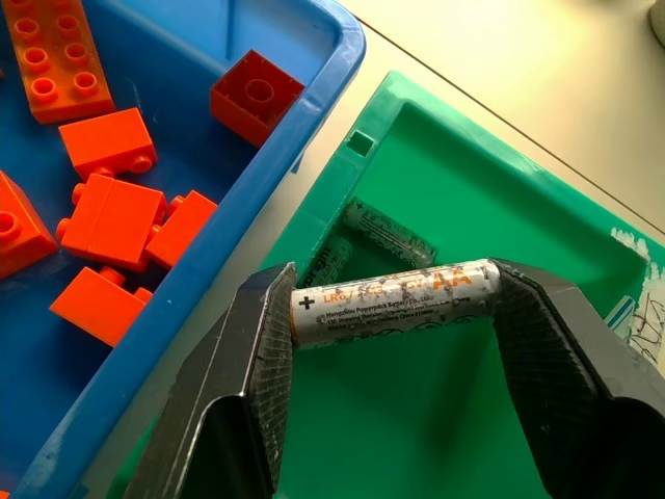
As the crow flies, the surface at (212, 237) to the green bin near (540, 198) is 10.9 centimetres.
As the crow flies, the surface at (308, 131) to the surface at (411, 443) is 11.7 centimetres.
As the crow flies, the surface at (289, 165) to the surface at (308, 102) is 2.3 centimetres.
As the crow flies, the surface at (84, 250) to the surface at (57, 79) is 8.3 centimetres.
Measured from the camera, the green bin near (540, 198) is 14.0 centimetres away.
